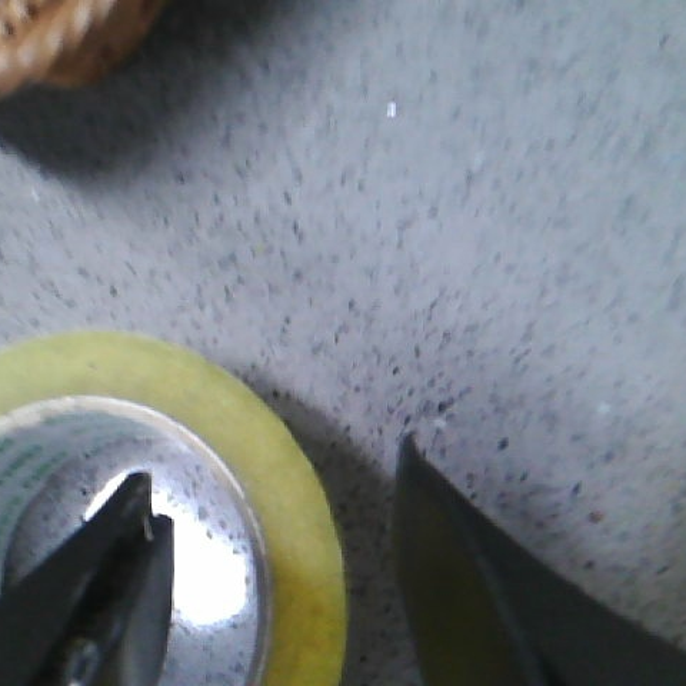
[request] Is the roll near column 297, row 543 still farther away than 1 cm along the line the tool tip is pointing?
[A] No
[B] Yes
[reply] B
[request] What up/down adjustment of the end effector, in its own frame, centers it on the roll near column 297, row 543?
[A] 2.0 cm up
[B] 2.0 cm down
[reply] B
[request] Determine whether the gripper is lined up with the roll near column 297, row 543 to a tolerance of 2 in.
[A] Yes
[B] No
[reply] A
